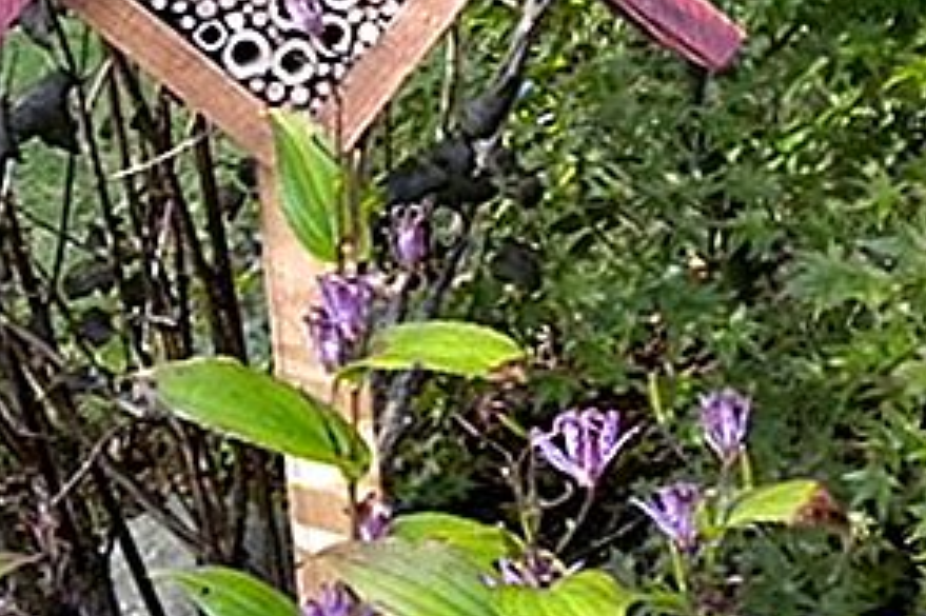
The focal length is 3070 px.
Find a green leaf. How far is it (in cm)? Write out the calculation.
Location: (260, 412)
Endpoints: (150, 371), (371, 456)
Size in pixels = √((371 - 150)² + (456 - 371)²) = 237 px
Real size ≈ 9.0 cm
Distance from the camera = focal length × real size / size in pixels = 3070 × 9.0 / 237 = 116.6 cm
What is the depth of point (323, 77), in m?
1.26
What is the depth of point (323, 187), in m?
1.19
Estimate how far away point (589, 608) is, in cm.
105.4
